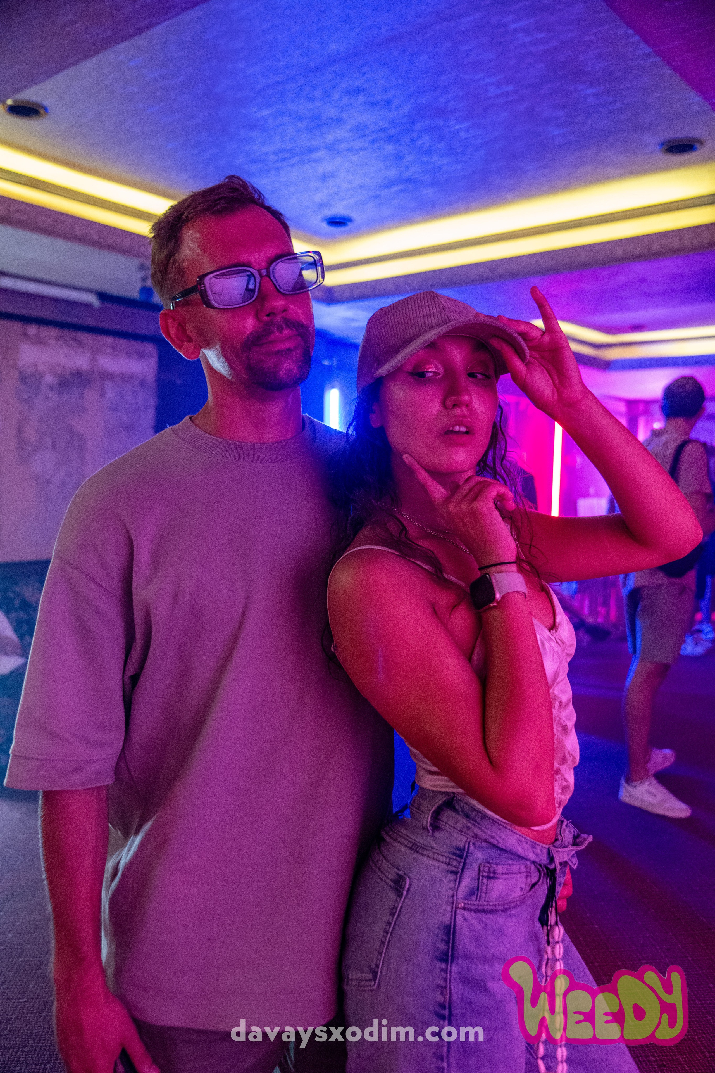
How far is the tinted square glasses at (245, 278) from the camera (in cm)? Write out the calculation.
Edge pixels: (170, 300), (324, 268)
Real size ~ 18.5 cm
Apparent size = sqrt((324 - 170)**2 + (300 - 268)**2) = 157 px
Focal length ~ 920 px
Depth = focal length * real size / apparent size = 920 * 18.5 / 157 = 108.4 cm
